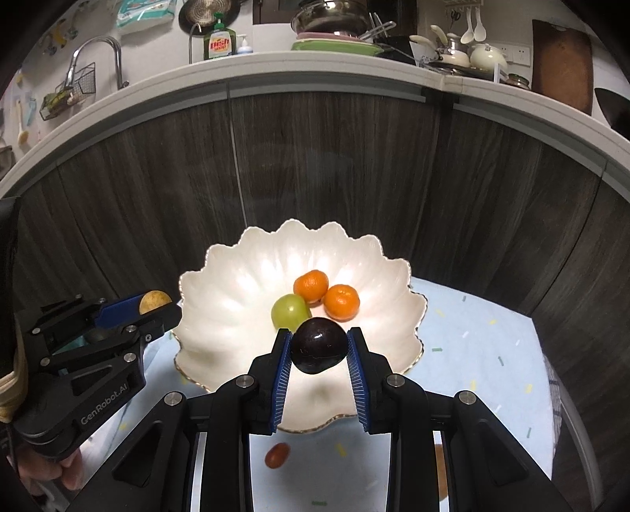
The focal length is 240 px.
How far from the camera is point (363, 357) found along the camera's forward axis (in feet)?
0.299

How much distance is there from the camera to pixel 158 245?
1.435 feet

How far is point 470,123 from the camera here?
1.129ft

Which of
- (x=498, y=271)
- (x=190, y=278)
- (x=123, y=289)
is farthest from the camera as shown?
(x=123, y=289)

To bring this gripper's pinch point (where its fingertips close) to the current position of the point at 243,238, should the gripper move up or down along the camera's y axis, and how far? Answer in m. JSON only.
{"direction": "up", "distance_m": 0.085}

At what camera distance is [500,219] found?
13.88 inches

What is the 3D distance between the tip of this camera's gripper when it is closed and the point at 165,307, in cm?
10.6

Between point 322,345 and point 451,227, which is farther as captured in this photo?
point 451,227

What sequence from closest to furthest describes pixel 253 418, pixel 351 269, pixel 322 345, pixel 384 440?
1. pixel 253 418
2. pixel 322 345
3. pixel 384 440
4. pixel 351 269

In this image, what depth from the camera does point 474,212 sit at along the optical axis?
41.4 cm

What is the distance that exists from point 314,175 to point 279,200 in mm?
84

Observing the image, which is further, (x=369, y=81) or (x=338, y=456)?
(x=369, y=81)

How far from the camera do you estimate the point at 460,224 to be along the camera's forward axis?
46.6cm

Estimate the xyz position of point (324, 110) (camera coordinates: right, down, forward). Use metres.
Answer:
(0.011, -0.290, 0.367)

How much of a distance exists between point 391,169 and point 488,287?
330 millimetres

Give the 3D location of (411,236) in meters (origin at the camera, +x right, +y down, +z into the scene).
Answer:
(0.262, -0.098, 0.640)

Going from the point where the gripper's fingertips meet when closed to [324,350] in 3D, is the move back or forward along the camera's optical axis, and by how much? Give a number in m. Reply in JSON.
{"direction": "back", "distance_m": 0.024}

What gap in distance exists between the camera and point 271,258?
0.348m

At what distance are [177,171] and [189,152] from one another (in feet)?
0.140

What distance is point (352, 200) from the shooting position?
20.20 inches

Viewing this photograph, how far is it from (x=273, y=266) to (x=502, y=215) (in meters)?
0.416

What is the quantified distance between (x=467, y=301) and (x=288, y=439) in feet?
1.029

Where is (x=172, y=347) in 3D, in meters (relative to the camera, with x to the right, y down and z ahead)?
(-0.186, 0.097, 0.259)

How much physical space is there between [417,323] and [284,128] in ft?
1.226

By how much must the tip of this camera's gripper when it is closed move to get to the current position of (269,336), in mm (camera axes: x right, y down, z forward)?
(-60, 42, 152)

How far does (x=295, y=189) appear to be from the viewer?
45.9 cm

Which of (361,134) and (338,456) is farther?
(361,134)
